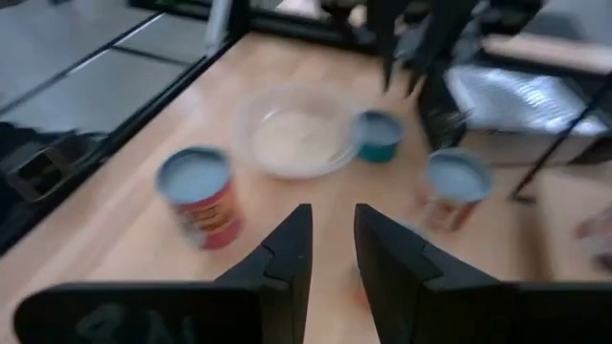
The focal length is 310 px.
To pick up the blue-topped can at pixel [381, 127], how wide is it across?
4.8 cm

